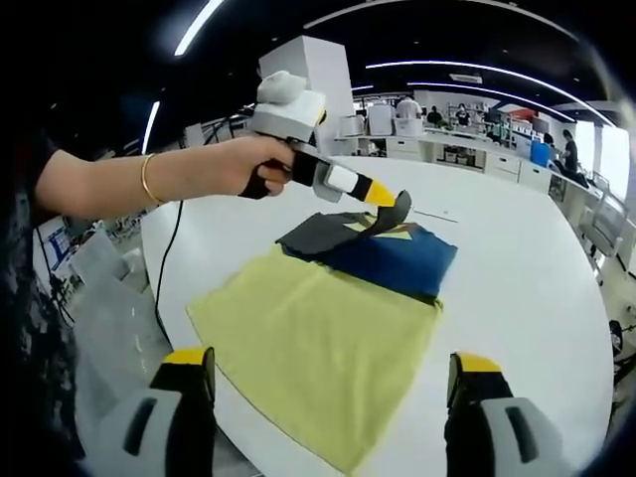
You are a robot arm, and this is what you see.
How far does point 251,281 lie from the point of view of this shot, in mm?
355 mm
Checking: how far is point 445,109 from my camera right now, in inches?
174.3 in
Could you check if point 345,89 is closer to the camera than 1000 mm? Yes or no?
No
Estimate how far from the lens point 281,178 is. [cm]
19.7 cm
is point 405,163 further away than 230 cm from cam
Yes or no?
No
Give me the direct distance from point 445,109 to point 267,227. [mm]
6850 mm
